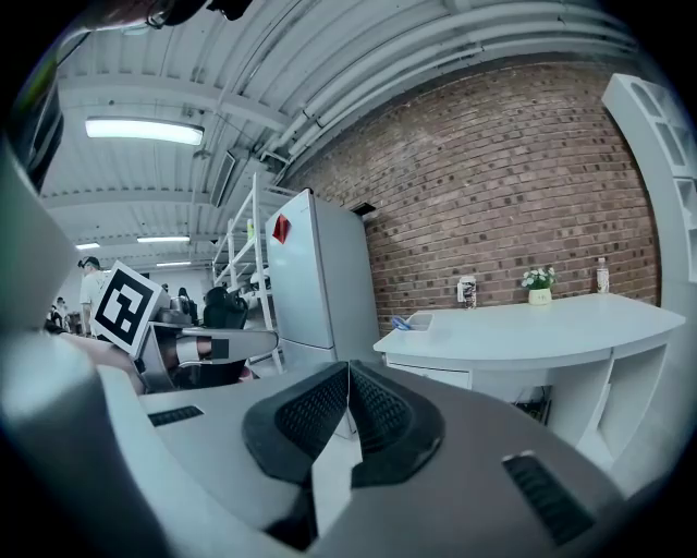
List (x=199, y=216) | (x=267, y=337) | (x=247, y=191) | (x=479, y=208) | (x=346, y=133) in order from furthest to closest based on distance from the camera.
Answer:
(x=199, y=216)
(x=247, y=191)
(x=346, y=133)
(x=479, y=208)
(x=267, y=337)

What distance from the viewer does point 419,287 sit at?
104.9 cm

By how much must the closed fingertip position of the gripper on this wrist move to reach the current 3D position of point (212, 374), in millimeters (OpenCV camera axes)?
(-146, 53, 34)

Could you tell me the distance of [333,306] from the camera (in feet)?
2.809

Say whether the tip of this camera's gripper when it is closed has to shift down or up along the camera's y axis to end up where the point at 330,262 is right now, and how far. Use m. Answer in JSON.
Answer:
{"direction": "up", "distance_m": 0.155}

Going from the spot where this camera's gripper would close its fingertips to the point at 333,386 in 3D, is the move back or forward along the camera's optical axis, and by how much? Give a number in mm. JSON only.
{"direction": "back", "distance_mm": 19}

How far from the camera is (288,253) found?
3.023 ft

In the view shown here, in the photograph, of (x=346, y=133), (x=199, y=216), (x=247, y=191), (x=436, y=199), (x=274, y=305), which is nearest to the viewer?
(x=436, y=199)

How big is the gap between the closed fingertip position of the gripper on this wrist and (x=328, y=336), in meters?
0.736

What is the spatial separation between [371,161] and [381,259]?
0.825 meters

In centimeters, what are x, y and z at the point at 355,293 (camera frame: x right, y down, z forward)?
(4.9, 8.0, 102.6)

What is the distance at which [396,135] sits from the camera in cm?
100.5

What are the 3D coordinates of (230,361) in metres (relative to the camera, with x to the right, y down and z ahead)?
(-0.115, 0.079, 0.132)

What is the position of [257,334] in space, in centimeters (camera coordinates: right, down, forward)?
(-9.6, 5.6, 15.8)

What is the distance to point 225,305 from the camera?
44.00 inches

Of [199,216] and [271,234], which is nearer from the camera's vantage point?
[271,234]

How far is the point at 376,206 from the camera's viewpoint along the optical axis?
119.8 cm

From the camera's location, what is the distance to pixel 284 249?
3.091 feet

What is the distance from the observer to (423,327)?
555mm

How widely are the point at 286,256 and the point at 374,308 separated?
69.8 centimetres

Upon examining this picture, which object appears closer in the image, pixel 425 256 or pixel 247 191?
pixel 425 256

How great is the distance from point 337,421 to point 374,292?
1.138m

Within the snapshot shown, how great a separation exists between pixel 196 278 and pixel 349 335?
584.9 cm

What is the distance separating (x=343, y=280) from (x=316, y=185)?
1.269 metres

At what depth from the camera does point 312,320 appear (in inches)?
33.41

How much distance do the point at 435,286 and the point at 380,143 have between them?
1197 mm

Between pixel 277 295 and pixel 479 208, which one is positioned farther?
pixel 277 295
